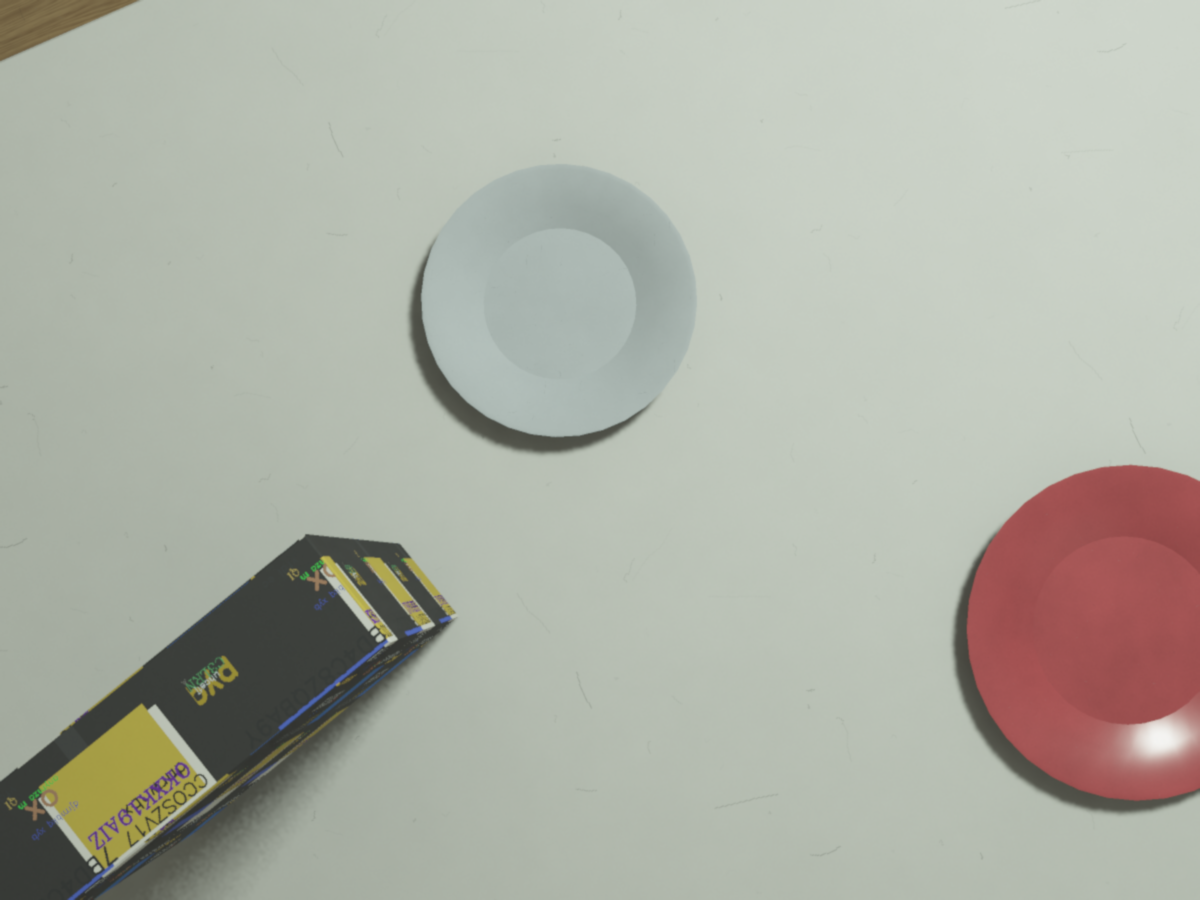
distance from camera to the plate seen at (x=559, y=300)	35.3 inches
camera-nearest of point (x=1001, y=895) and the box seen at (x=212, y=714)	the box seen at (x=212, y=714)
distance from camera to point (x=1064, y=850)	34.6 inches
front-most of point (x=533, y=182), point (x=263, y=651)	point (x=263, y=651)
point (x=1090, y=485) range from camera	34.6 inches
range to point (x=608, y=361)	35.2 inches
